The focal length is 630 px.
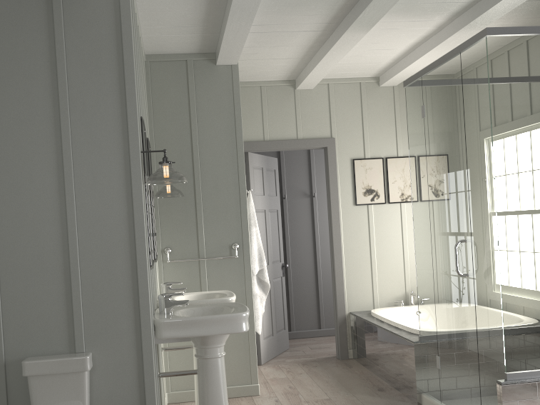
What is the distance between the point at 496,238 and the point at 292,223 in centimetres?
419

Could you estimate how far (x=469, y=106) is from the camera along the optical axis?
371cm

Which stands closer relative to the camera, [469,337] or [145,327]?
[145,327]

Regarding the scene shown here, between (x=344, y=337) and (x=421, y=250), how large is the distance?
2010 millimetres

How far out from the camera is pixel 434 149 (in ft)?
13.8

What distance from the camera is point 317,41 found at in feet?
16.4

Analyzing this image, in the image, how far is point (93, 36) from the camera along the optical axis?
10.7 feet

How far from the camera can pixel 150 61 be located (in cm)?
505

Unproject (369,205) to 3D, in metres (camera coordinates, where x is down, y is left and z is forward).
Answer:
(0.03, -0.99, 6.32)

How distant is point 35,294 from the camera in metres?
3.16

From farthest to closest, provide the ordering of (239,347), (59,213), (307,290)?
1. (307,290)
2. (239,347)
3. (59,213)

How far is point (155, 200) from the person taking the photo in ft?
16.4

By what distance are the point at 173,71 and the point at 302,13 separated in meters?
1.26

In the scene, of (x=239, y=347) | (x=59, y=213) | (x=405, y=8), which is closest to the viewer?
(x=59, y=213)

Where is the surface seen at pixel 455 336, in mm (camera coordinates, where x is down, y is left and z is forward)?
(851, -1180, 4022)

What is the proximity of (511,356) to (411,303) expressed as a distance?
2.86 metres

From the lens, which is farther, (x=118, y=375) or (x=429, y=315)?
(x=429, y=315)

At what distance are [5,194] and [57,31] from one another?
874 millimetres

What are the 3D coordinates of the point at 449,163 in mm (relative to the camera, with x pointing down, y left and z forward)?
(-243, -1121, 3995)

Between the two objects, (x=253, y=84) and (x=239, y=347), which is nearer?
(x=239, y=347)

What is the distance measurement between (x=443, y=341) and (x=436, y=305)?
0.81 ft

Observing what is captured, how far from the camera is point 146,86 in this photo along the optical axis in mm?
5030

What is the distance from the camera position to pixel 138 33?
13.7ft
